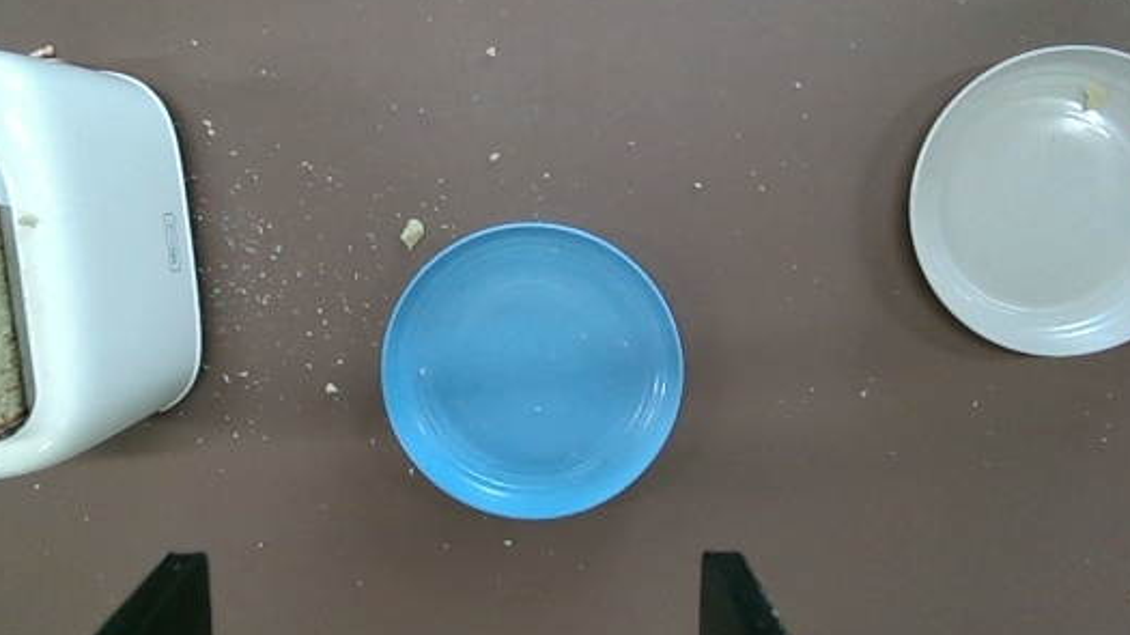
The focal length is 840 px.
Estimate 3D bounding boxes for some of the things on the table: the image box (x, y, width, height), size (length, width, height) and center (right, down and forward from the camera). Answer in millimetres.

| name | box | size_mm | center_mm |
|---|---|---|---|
| blue plate | [381, 224, 303, 295] | [193, 193, 19] | [-22, 36, 564] |

